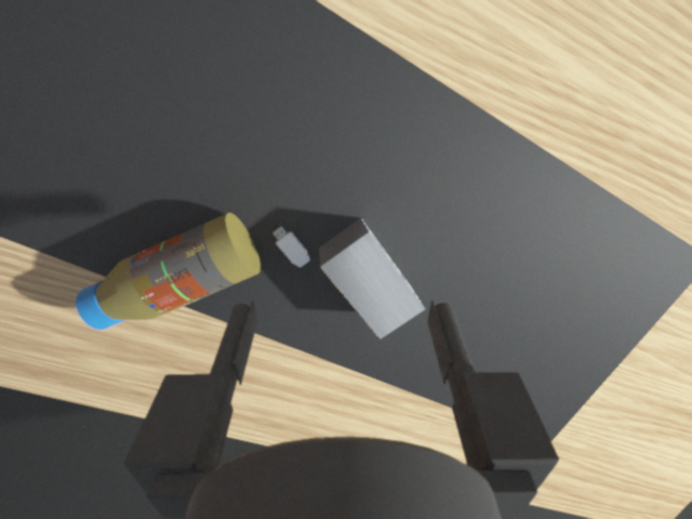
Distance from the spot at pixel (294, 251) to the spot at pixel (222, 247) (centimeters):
5.7 cm
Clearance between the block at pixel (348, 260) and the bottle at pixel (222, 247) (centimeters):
4.1 cm
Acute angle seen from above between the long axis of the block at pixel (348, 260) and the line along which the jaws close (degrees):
54 degrees
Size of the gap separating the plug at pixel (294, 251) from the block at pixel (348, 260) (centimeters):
0.9 cm
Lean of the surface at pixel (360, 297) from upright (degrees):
90 degrees
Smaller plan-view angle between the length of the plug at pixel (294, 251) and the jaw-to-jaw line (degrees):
54 degrees
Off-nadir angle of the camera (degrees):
21 degrees
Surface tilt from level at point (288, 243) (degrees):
1 degree
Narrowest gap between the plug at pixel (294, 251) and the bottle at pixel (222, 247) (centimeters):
1.5 cm
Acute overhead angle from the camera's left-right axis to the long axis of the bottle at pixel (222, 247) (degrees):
23 degrees
